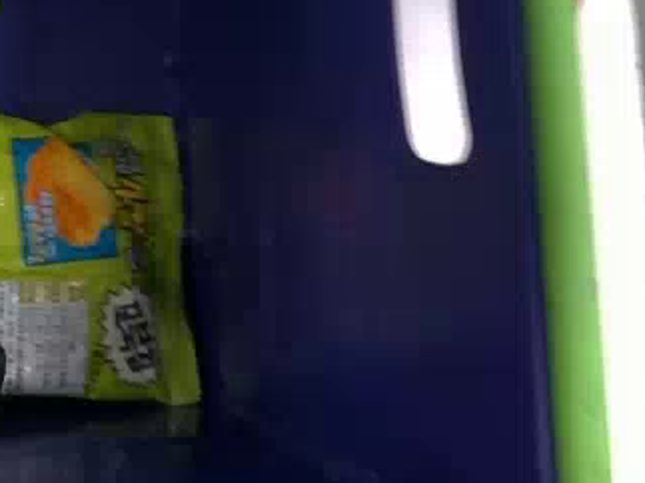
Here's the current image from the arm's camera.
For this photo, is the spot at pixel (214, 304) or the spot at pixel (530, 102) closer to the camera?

The spot at pixel (530, 102).

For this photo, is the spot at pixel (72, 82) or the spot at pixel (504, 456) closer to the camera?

The spot at pixel (504, 456).

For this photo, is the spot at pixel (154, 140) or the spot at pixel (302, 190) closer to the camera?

The spot at pixel (302, 190).

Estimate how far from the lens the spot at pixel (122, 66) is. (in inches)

About 18.1 inches.

